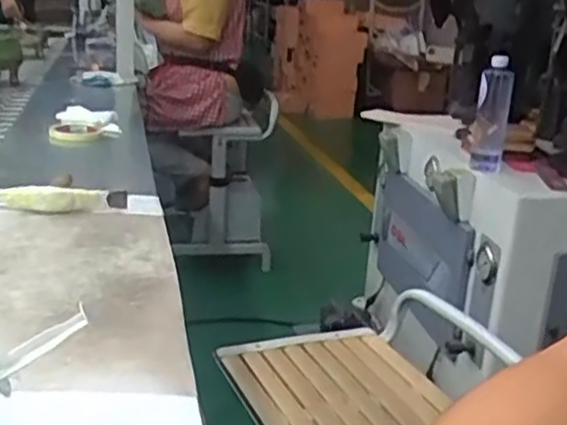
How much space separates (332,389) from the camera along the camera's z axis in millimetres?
998

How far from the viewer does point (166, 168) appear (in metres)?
2.477

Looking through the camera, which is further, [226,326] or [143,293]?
[226,326]

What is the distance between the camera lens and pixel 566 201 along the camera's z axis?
1427mm

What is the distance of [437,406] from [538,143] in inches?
30.59

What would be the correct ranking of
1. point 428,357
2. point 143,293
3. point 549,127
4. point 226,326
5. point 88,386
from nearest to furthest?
point 88,386, point 143,293, point 549,127, point 428,357, point 226,326

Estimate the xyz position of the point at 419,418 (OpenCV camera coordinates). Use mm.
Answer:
(192, 291, 1046)

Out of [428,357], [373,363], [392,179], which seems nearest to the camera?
[373,363]

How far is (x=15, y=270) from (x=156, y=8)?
190.4 centimetres

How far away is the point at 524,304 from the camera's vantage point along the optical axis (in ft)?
4.672

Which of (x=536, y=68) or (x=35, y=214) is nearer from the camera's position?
(x=35, y=214)

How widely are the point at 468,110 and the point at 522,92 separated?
0.182 metres

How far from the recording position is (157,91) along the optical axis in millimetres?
2431

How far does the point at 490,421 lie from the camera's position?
367 millimetres

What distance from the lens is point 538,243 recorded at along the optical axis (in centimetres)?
142.0

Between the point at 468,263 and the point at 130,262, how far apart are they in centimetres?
100.9

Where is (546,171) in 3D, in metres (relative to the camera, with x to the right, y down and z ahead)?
(0.545, -0.085, 1.545)

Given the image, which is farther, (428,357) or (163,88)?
(163,88)

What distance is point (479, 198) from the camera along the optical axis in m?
1.579

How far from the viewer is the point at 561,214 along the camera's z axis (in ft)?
4.685

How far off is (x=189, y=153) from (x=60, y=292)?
6.141 ft

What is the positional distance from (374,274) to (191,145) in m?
0.781

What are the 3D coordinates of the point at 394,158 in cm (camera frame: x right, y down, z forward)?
(29.2, -14.2, 194.4)
